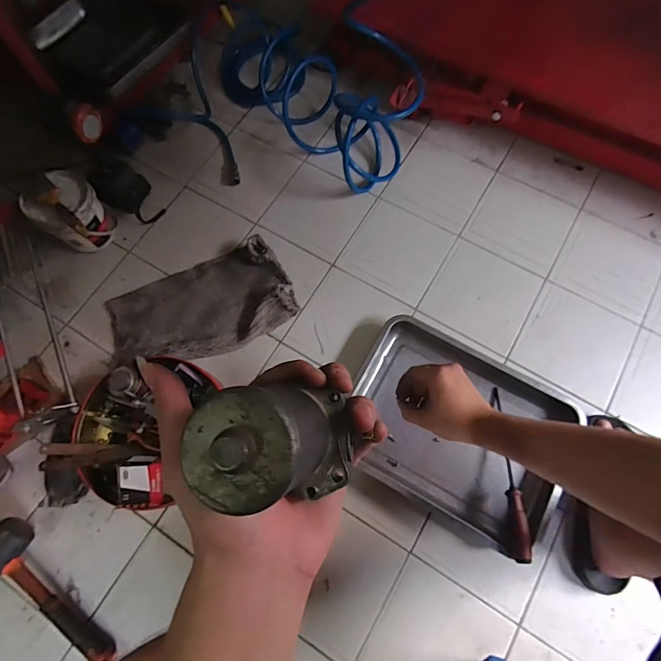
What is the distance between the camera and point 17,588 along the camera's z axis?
683mm

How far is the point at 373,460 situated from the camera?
738mm

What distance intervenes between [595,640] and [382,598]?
33.7 cm

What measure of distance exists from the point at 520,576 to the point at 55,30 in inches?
59.39

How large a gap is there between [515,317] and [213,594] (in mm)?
777

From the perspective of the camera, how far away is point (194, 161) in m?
0.976

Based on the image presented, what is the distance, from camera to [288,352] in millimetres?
821

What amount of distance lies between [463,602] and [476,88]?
1.009 m

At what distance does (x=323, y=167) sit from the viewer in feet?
3.192

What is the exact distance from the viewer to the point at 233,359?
2.715ft

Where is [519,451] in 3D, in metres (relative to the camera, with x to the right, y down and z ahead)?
(0.204, 0.131, 0.450)

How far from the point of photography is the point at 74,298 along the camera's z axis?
0.859m

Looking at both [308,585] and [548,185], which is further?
[548,185]

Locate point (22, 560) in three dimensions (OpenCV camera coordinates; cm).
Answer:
(-50.7, 37.9, 68.8)

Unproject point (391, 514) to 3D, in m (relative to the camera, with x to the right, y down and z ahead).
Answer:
(0.105, 0.319, 0.723)

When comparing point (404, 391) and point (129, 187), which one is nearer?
point (404, 391)

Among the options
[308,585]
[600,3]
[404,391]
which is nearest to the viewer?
[308,585]

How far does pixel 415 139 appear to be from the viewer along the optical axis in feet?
3.219

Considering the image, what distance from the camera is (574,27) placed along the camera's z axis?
89.8cm

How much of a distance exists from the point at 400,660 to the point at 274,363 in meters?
0.531

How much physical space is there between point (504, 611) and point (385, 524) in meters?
0.225

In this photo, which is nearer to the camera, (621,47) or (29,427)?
(29,427)

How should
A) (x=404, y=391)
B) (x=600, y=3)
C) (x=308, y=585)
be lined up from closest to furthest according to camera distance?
(x=308, y=585) < (x=404, y=391) < (x=600, y=3)
